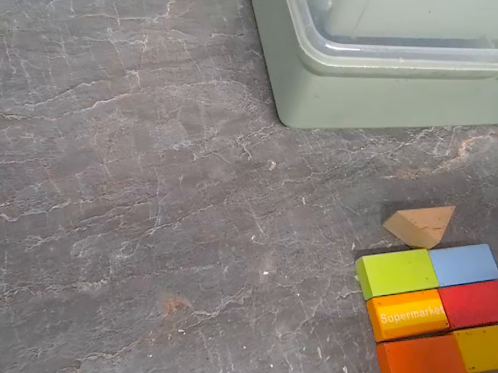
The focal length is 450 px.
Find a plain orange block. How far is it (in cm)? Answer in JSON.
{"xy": [429, 356], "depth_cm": 33.0}
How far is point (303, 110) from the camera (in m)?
0.376
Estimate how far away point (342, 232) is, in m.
0.378
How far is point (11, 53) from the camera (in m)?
0.392
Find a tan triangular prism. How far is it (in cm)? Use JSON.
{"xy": [416, 227], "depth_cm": 36.2}
